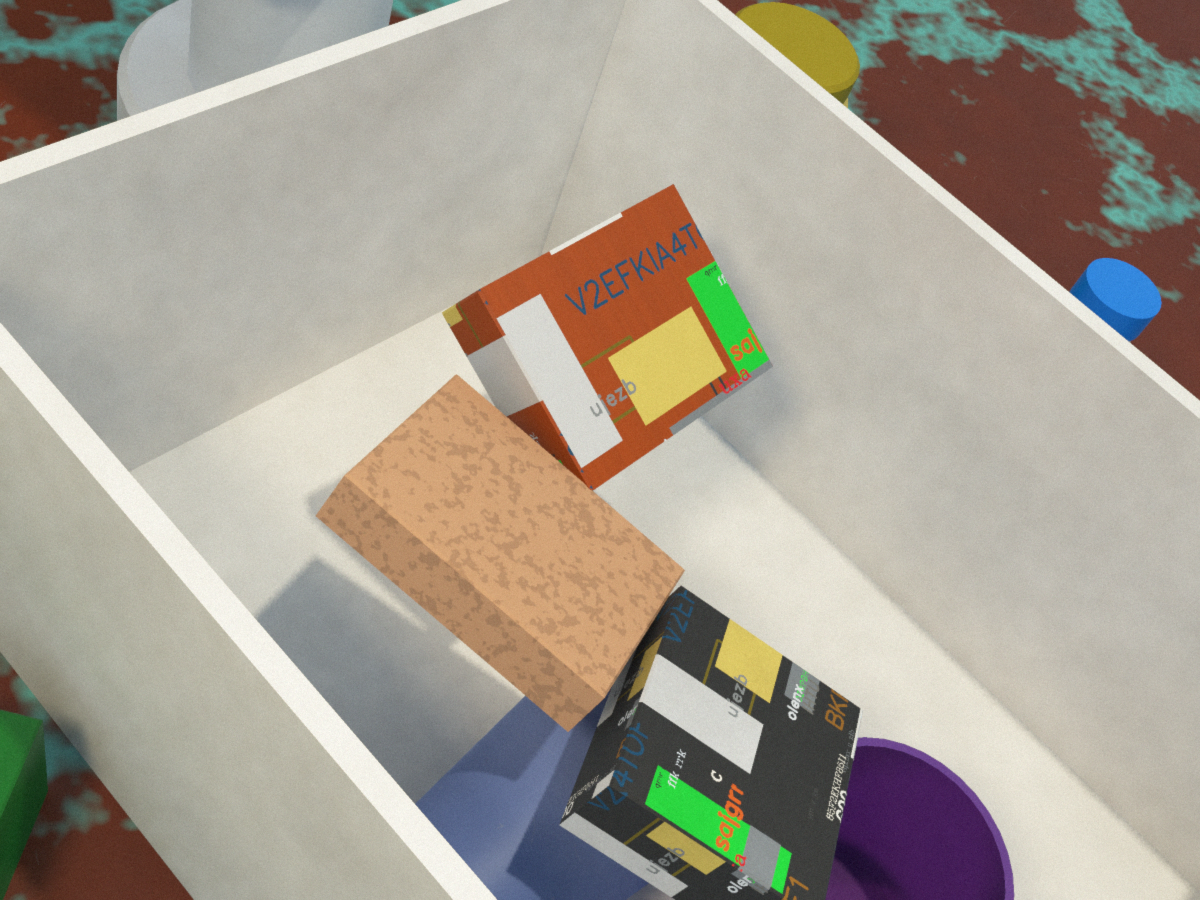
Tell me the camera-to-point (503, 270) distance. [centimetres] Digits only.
64.6
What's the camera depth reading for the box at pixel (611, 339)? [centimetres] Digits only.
45.8
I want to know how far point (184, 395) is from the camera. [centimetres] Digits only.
52.9
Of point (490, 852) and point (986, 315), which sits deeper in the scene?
point (986, 315)
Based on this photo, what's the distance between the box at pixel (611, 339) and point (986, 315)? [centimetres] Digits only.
14.0
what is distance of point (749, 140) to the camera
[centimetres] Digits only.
54.3
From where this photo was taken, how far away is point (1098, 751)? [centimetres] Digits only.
55.9
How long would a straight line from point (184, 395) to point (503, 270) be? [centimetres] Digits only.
17.1
